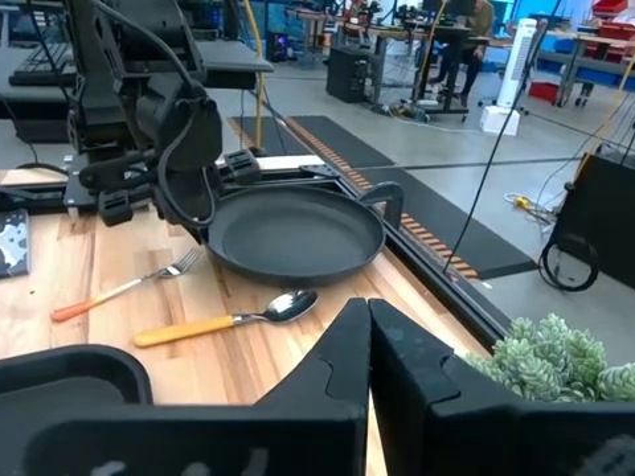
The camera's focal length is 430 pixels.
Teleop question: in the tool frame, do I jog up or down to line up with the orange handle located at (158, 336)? To aim directly at the orange handle located at (158, 336), the end effector must shift, in its own frame, down.
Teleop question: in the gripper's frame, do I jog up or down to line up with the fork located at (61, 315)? For pointing at the fork located at (61, 315), the required vertical shift in the end effector's frame is down.
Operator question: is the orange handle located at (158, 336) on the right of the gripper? No
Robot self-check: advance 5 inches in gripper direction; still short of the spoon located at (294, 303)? Yes
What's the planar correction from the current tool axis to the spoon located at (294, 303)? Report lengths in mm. In the gripper's own frame, pointing the fingers straight at the spoon located at (294, 303) calls for a shift of 51 millimetres to the left and 176 millimetres down.
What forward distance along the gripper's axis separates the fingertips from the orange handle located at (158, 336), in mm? About 267 millimetres.
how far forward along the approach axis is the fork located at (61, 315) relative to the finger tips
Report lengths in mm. I'd say 288 millimetres.
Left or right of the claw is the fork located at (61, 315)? Pretty sure it's left.
